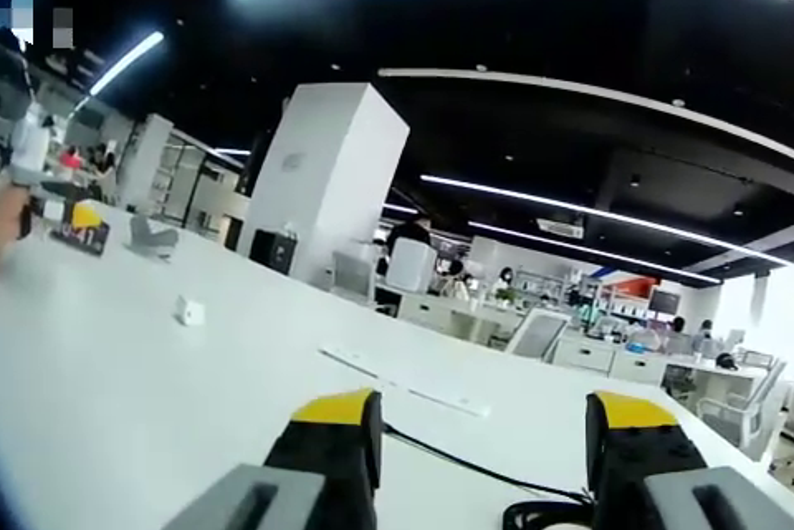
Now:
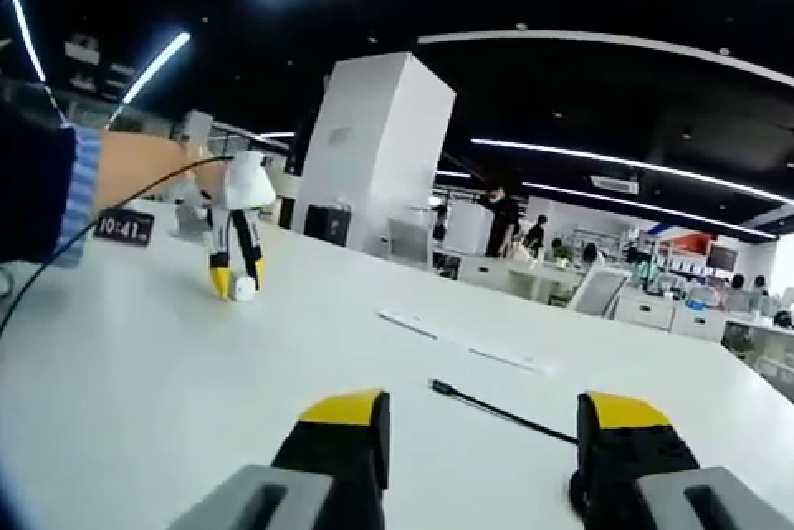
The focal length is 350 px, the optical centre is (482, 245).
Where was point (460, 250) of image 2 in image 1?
[402, 287]
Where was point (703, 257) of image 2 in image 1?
[646, 301]
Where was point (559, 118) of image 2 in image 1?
[510, 160]
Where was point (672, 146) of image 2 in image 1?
[619, 193]
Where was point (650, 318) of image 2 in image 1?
[590, 361]
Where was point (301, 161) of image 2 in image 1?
[253, 182]
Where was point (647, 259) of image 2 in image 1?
[589, 302]
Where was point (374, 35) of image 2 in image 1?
[338, 62]
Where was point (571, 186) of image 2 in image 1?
[517, 228]
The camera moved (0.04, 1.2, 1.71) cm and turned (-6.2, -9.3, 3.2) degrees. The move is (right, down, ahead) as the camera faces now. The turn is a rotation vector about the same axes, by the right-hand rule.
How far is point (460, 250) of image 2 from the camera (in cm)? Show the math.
In image 1: (402, 287)
Lens distortion: small
With the camera's turn undone = (402, 287) rotated by (6.2, 9.3, -3.2) degrees = (462, 251)
Shift in x = 462 − 460 = 2 px, too small to triangulate
Estimated depth ≈ 276.8 cm
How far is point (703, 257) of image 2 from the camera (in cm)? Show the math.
In image 1: (646, 301)
Lens distortion: too large to triangulate
Estimated depth ≈ 433.9 cm
